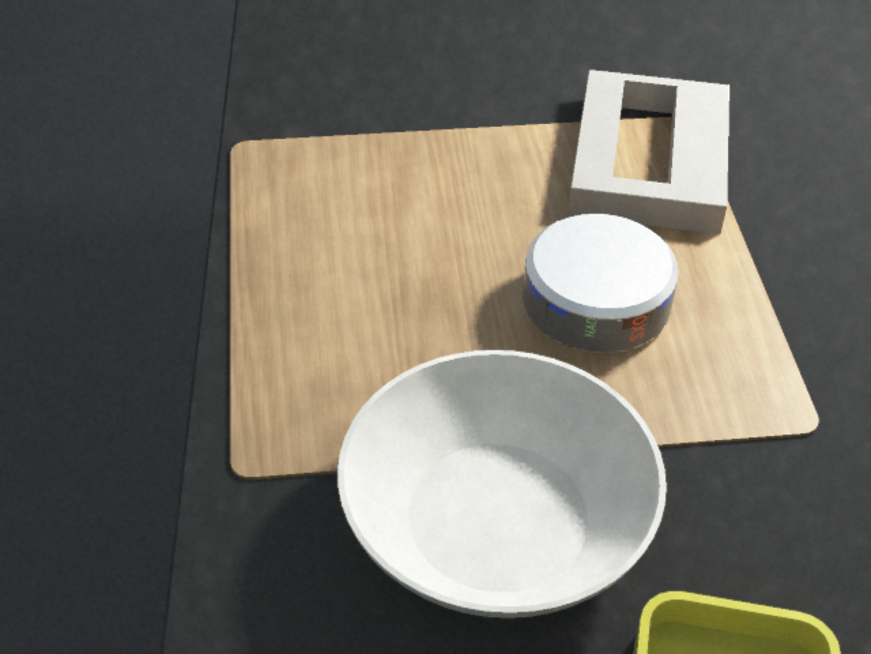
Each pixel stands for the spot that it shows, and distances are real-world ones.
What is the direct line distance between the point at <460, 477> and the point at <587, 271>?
Roughly 0.141 m.

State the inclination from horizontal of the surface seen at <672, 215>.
Roughly 90°.

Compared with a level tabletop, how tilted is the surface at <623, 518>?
Roughly 45°.

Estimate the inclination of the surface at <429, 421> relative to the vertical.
Roughly 46°.

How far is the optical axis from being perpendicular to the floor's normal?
Roughly 46°.

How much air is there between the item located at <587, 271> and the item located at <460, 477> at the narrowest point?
Roughly 0.045 m.

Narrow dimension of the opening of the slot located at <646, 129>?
Roughly 0.035 m.

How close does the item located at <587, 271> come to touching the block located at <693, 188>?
Roughly 0.032 m.

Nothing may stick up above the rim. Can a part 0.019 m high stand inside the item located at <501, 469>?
Yep.

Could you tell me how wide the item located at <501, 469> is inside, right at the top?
Roughly 0.148 m.

